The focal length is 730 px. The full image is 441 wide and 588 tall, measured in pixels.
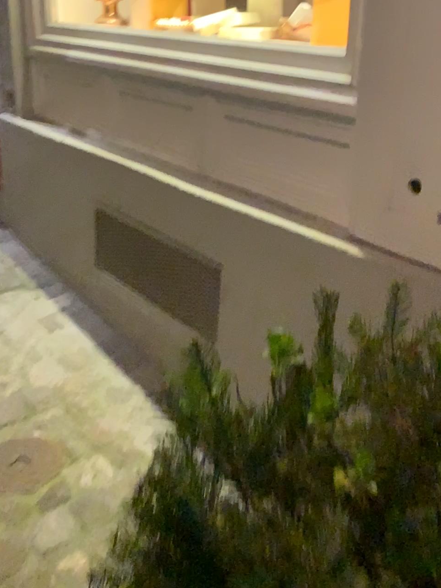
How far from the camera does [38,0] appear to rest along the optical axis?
7.98 feet

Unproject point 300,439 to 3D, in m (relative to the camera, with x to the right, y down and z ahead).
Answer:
(0.10, 0.18, 0.93)

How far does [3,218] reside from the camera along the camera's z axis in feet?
9.44

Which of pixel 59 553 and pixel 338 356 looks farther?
pixel 59 553

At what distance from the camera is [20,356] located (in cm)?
215

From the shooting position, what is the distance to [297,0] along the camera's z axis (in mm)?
1853

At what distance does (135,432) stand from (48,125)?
1.21m

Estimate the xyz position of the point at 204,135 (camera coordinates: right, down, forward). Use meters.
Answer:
(-0.04, -0.40, 1.83)

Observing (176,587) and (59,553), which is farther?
(59,553)

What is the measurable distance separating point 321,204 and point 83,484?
836 millimetres

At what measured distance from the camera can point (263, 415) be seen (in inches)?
36.3

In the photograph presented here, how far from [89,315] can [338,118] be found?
1.21 meters

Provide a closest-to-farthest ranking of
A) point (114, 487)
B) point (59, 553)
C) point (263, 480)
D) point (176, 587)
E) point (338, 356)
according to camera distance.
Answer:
point (176, 587)
point (263, 480)
point (338, 356)
point (59, 553)
point (114, 487)

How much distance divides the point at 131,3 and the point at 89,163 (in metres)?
0.60

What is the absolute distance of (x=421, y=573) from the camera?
793mm

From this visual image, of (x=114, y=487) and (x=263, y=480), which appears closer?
(x=263, y=480)

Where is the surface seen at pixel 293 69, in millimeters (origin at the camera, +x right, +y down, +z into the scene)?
(156, -474, 1531)

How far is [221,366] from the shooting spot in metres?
1.84

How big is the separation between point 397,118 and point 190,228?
69 centimetres

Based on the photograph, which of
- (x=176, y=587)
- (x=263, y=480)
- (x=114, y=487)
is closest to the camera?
(x=176, y=587)

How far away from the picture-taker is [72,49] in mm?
2246

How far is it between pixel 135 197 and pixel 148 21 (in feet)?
2.29

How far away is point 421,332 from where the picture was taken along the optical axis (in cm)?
104
